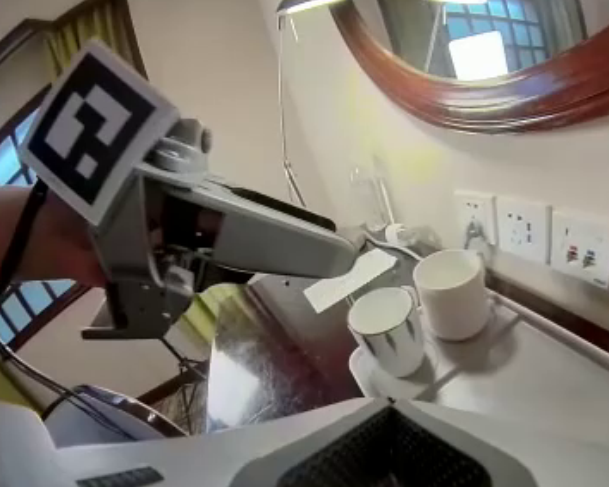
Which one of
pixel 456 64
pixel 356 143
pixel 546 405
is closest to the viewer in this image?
pixel 546 405

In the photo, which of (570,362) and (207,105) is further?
(207,105)

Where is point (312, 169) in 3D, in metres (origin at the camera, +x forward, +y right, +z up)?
(1.328, 0.030, 0.376)

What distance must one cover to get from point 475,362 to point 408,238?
373 mm

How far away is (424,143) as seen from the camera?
44.2cm

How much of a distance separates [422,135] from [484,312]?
349mm

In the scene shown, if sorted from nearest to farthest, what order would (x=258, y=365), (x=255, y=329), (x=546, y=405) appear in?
(x=546, y=405) < (x=258, y=365) < (x=255, y=329)

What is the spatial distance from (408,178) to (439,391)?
46.3cm

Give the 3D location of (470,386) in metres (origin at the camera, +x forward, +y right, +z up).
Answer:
(0.217, 0.173, -0.159)

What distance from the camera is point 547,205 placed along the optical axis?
8.89 inches

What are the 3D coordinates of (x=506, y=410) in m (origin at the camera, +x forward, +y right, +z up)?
(0.172, 0.190, -0.170)

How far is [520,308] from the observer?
0.246 m

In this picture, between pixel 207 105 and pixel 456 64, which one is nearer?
pixel 456 64

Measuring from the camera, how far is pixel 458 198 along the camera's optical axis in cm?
39.6

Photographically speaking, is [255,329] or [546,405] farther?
[255,329]

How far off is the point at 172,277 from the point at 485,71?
14.64 inches

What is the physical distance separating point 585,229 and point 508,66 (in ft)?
0.692

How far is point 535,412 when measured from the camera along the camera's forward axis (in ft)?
0.496

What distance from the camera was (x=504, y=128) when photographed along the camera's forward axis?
0.233 m

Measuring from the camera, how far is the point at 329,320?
0.478 m

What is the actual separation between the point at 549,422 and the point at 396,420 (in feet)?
0.707

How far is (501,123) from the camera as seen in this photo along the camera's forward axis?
0.768 ft

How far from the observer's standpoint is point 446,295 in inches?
9.58
